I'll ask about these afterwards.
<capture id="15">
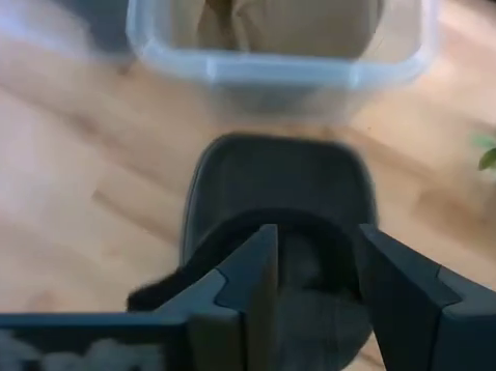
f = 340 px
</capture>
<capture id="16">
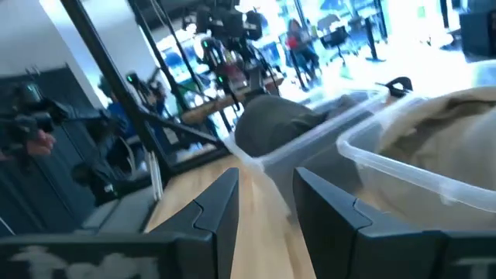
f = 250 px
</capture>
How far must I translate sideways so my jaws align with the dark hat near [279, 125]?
Right by 0.045m.

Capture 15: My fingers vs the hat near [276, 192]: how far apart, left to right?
Left by 0.024m.

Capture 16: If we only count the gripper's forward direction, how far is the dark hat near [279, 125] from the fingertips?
0.330m.

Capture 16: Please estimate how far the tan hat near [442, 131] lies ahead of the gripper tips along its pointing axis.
0.163m.

